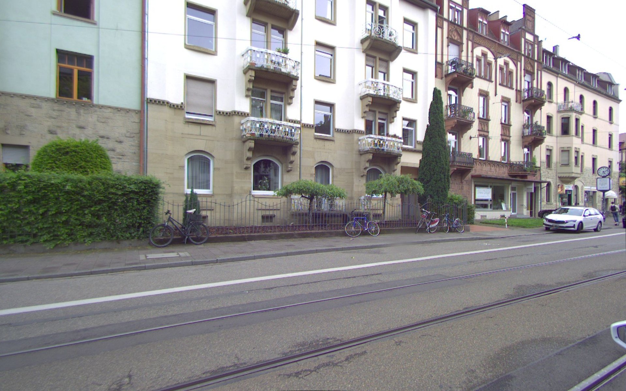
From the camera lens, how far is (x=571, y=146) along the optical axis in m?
34.8

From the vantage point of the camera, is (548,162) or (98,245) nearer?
(98,245)

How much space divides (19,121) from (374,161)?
18.0 meters

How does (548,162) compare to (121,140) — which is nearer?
(121,140)

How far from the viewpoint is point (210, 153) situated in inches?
647

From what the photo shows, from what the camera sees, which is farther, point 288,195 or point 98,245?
point 288,195

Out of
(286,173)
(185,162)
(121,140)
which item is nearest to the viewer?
(121,140)

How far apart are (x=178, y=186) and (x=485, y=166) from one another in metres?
25.6

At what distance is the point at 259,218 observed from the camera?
56.6 feet

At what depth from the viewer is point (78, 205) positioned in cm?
872

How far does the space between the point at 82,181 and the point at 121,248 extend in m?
2.06

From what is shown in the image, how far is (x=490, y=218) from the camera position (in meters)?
23.4

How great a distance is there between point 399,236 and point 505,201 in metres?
22.5

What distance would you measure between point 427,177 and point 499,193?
21.2m

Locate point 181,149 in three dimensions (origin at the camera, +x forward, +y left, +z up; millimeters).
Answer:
(15707, 6568, 2294)

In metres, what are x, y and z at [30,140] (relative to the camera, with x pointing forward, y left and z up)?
(12.76, 11.33, 2.19)

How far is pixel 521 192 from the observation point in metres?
31.7

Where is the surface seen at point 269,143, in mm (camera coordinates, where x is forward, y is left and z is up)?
(17625, 2506, 2843)

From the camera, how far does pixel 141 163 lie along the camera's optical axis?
48.2ft

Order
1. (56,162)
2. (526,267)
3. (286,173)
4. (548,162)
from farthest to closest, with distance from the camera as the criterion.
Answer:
(548,162)
(286,173)
(56,162)
(526,267)

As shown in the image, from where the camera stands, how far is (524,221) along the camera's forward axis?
21.4m

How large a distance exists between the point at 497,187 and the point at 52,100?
3645cm

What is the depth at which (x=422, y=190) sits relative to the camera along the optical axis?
17133 mm
